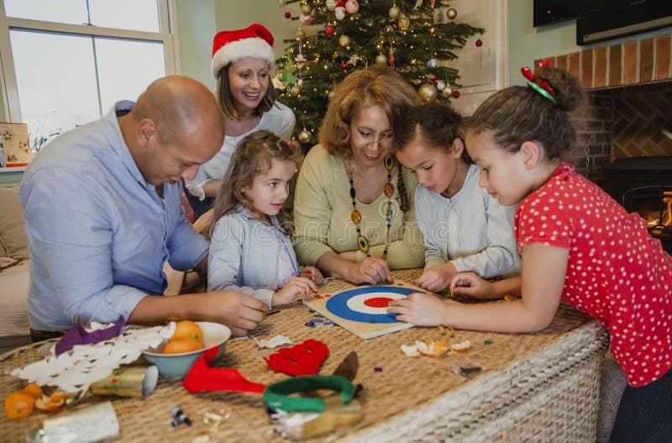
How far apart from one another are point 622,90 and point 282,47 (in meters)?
2.86

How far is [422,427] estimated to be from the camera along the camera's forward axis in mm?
685

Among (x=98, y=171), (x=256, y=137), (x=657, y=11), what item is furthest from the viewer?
(x=657, y=11)

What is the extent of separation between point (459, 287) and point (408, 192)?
0.61m

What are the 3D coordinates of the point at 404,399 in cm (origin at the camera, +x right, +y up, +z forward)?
(10, -27, 71)

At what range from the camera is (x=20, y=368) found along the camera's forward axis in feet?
2.68

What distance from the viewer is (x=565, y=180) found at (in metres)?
0.96

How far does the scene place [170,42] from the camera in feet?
14.1

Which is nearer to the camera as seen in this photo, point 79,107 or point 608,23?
point 608,23

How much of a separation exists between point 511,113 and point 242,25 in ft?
12.6

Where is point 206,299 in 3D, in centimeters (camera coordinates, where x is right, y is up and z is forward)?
(-28, -17, 99)

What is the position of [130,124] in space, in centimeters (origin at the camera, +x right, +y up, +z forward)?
(-49, 23, 111)

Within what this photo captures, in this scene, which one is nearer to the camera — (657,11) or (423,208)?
(423,208)

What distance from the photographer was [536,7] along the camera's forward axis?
3287 millimetres

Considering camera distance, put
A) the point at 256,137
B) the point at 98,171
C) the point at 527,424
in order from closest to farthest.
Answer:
the point at 527,424, the point at 98,171, the point at 256,137

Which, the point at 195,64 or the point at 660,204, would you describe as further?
the point at 195,64

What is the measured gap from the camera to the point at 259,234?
1446mm

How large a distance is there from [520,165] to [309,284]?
0.58 m

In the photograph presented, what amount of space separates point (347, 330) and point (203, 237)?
0.71 meters

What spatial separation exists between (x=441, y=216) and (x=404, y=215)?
25cm

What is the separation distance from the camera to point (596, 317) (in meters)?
1.00

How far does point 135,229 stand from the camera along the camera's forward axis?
1122 mm

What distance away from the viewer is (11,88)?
3588 mm
